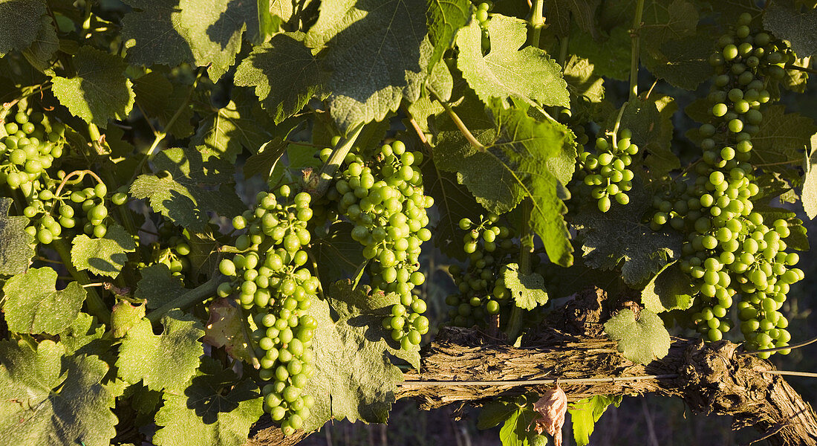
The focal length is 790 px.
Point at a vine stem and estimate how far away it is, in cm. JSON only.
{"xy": [534, 380], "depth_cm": 76.0}
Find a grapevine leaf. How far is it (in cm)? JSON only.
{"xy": [514, 167], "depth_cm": 67.4}
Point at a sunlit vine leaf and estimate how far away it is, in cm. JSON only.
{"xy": [509, 65], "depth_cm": 66.1}
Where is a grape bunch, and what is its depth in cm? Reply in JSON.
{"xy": [728, 203], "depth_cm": 70.8}
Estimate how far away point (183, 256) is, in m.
0.778
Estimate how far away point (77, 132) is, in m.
0.769
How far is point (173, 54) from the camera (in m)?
0.673
